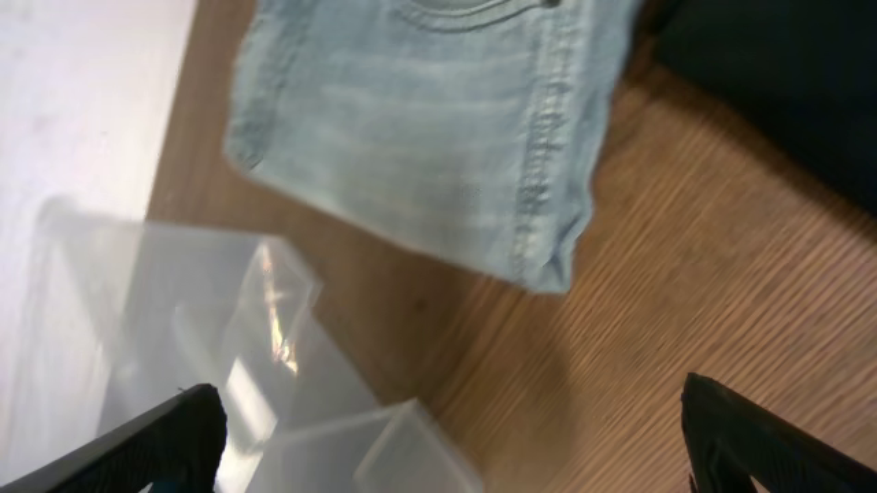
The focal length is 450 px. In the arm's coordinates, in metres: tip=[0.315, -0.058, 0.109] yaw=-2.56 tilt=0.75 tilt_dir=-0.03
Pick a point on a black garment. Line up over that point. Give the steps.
Black garment: pixel (777, 54)
Where the gripper would land: (607, 321)
Offset right in the picture ≈ 0.057 m
Offset up in the picture ≈ 0.092 m
Picture right, in the arm's axes = (cos(yaw), sin(yaw)) = (cos(-2.56), sin(-2.56)) = (-0.836, -0.549)
Picture up, in the arm's axes = (-sin(yaw), cos(yaw)) = (0.549, -0.836)
Move = offset right · picture right + offset up · picture up = 0.057 · (-0.836, -0.549) + 0.092 · (0.549, -0.836) = (0.003, -0.108) m
Goal = tip + move = (0.315, -0.058) + (0.003, -0.108) = (0.318, -0.166) m
Distance to move = √(0.003² + (-0.108)²) = 0.108 m
Lined up already (within 0.02 m)? 0.108 ≥ 0.02, so no
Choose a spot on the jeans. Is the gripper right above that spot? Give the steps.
Jeans: pixel (421, 104)
Where the gripper would land: (607, 321)
Offset right in the picture ≈ -0.079 m
Offset up in the picture ≈ 0.100 m
Picture right, in the arm's axes = (cos(yaw), sin(yaw)) = (cos(-2.56), sin(-2.56)) = (-0.836, -0.549)
Picture up, in the arm's axes = (-sin(yaw), cos(yaw)) = (0.549, -0.836)
Move = offset right · picture right + offset up · picture up = -0.079 · (-0.836, -0.549) + 0.100 · (0.549, -0.836) = (0.121, -0.040) m
Goal = tip + move = (0.315, -0.058) + (0.121, -0.040) = (0.436, -0.098) m
Distance to move = √(0.121² + (-0.040)²) = 0.127 m
Lined up (within 0.02 m)? 0.127 ≥ 0.02, so no
